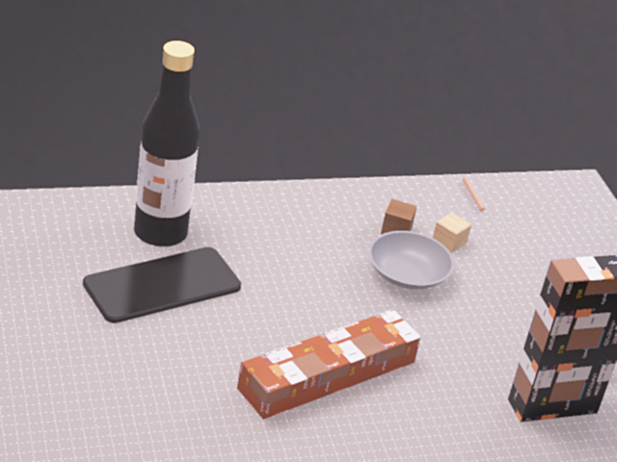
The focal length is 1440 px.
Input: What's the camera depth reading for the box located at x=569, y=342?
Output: Approximately 4.5ft.
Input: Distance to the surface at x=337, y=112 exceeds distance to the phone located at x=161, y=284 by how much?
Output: Approximately 5.8ft.
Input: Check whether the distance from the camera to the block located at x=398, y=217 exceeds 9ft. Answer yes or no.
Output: No.
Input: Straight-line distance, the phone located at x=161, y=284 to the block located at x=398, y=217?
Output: Approximately 0.9ft.
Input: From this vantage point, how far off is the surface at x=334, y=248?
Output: Approximately 5.3ft.
